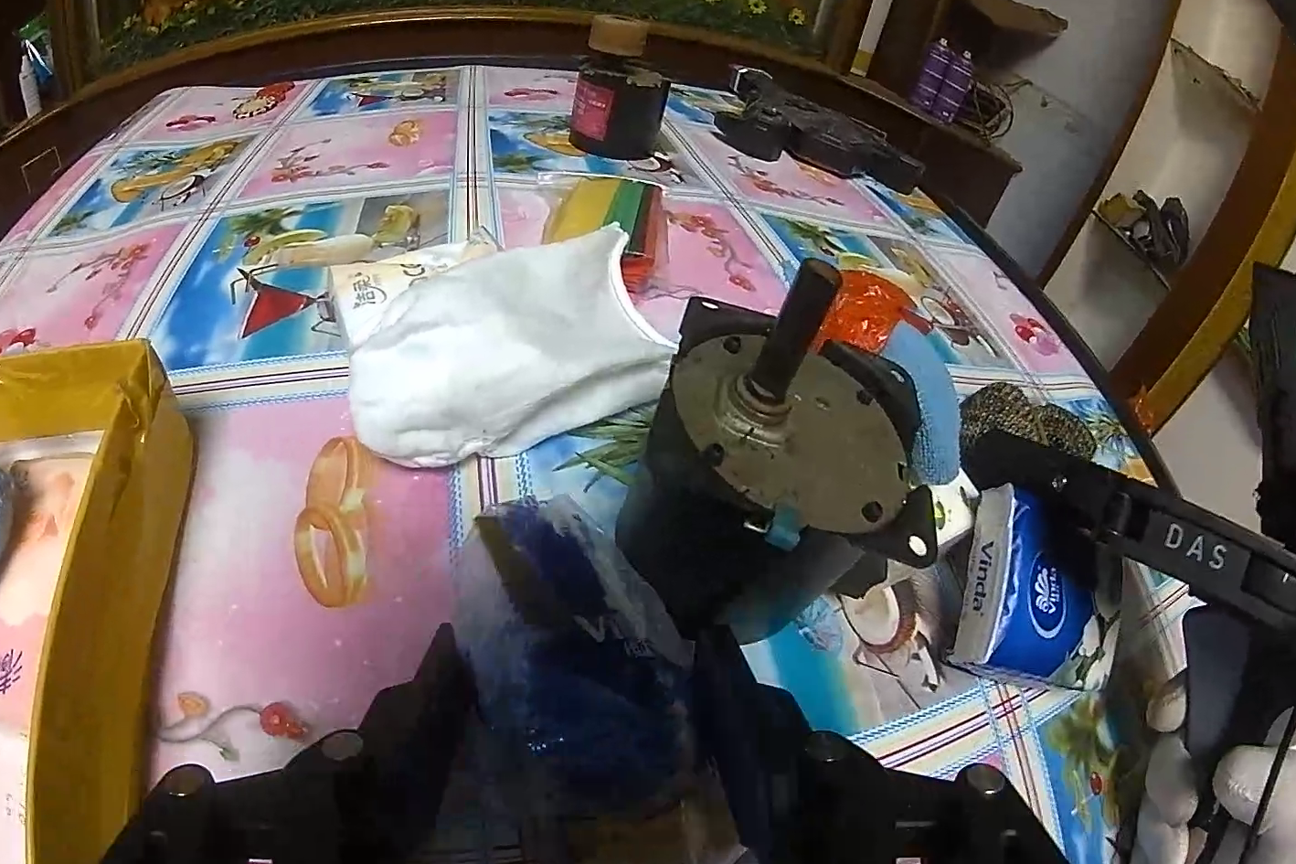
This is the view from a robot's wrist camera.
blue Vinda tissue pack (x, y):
(1032, 598)
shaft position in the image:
(798, 327)
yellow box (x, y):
(108, 552)
